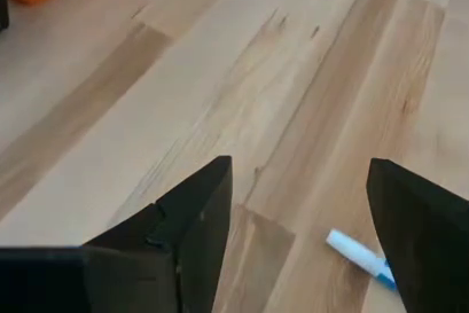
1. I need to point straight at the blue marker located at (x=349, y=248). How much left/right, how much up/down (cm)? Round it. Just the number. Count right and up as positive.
[+3, -8]
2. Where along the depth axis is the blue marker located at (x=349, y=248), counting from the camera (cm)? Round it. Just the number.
19
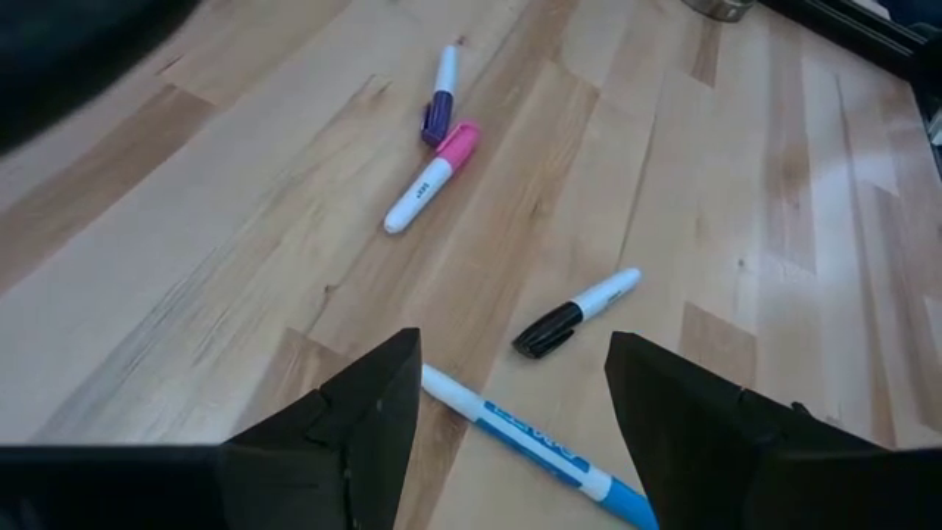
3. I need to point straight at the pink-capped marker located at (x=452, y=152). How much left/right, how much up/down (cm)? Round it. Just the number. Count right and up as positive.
[-2, +3]
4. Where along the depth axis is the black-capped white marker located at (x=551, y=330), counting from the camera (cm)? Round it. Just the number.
22
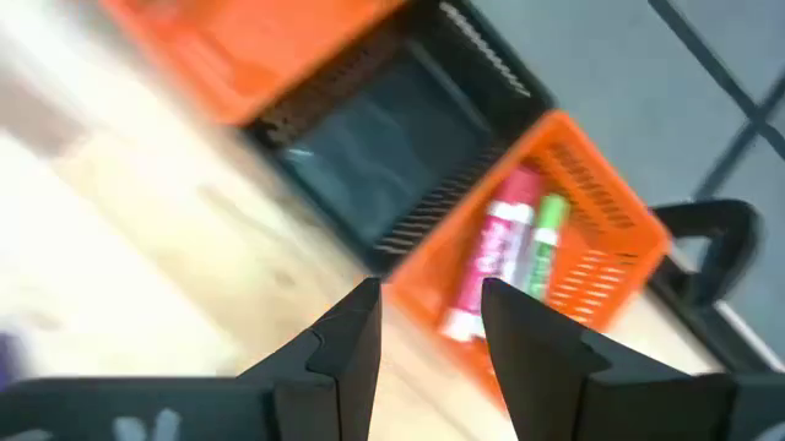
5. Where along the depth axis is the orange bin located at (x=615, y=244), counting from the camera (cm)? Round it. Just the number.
27
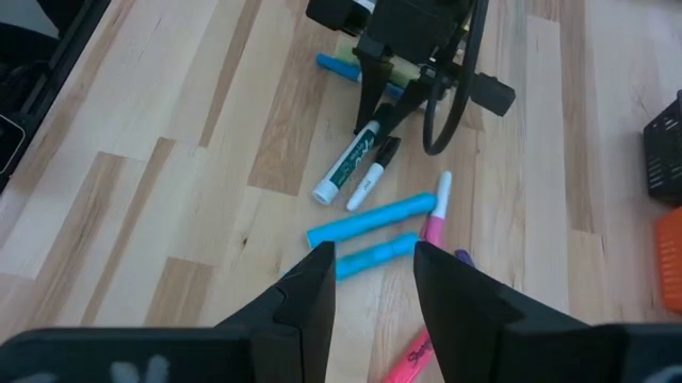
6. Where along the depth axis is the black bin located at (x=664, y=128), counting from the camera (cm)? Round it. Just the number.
36
